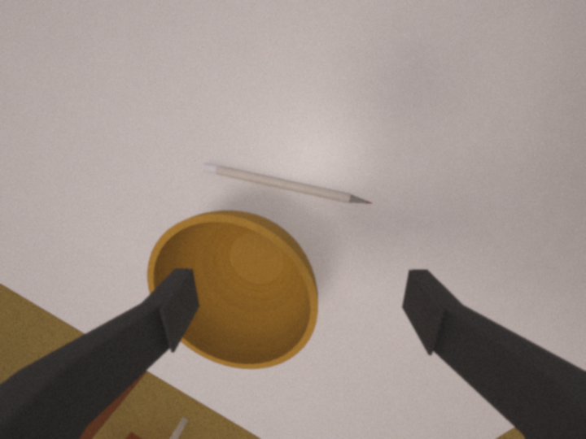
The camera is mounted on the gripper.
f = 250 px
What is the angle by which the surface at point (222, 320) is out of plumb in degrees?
26 deg
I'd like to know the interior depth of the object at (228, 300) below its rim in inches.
2 inches
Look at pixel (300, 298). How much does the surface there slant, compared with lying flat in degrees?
62 deg
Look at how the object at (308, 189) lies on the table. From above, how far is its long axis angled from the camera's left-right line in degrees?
10 deg
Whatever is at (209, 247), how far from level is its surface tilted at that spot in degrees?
51 deg
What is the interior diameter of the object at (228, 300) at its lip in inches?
4 inches
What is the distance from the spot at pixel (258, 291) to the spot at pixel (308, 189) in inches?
4 inches
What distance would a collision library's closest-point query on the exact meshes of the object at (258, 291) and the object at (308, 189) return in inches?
1 inch
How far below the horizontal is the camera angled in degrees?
69 deg
